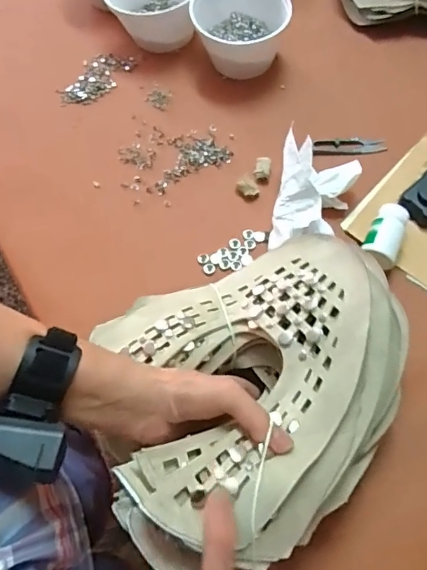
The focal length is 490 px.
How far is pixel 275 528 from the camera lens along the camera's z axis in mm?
361

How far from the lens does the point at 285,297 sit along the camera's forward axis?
42.0 cm

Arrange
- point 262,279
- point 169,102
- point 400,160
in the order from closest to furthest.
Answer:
1. point 262,279
2. point 400,160
3. point 169,102

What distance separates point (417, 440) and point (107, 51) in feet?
2.065

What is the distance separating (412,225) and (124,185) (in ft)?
1.126

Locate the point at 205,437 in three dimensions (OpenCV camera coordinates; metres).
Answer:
(-0.004, 0.112, 0.385)

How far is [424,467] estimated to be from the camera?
45.2 cm

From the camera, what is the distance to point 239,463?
0.365 meters

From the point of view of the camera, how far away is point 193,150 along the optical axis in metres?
0.609

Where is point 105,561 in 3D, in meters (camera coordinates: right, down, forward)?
(-0.126, 0.329, 0.651)

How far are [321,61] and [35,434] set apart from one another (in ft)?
1.885

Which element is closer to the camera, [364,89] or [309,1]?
[364,89]

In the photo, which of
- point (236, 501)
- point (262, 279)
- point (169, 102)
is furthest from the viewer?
point (169, 102)

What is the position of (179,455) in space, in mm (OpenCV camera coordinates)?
(-23, 121, 374)

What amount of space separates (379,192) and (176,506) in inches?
15.58

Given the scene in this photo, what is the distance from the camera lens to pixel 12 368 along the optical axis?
35.6 centimetres

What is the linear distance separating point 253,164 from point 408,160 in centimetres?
19.2

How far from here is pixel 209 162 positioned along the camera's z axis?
0.601 meters

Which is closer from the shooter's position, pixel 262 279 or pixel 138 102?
pixel 262 279

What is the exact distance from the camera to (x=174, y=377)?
38.5 centimetres

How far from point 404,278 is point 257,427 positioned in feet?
0.853

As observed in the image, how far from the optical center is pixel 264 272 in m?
0.451

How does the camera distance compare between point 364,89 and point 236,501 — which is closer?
point 236,501
